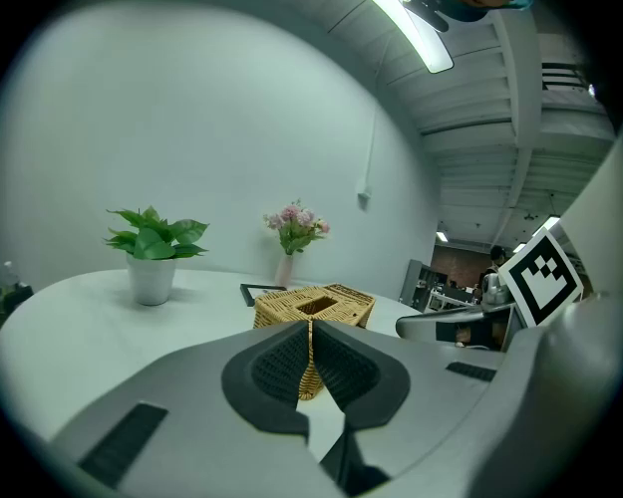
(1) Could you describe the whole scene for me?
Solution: A gripper with dark fingers reaches toward a woven, straw-colored basket-like item on a white table. A leafy plant in a white pot and a vase of pink flowers also stand on the table, in front of a plain pale wall. To the right, the room opens into a larger space with a high white ceiling and bright lights.
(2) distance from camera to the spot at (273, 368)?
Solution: Seen from the camera, the spot at (273, 368) lies at a depth of 2.6 inches.
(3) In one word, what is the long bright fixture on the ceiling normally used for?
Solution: Lighting
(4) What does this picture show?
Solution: It shows a wide-angle view from a gripper facing a white table with a woven basket-like item, a potted plant and a vase of flowers.
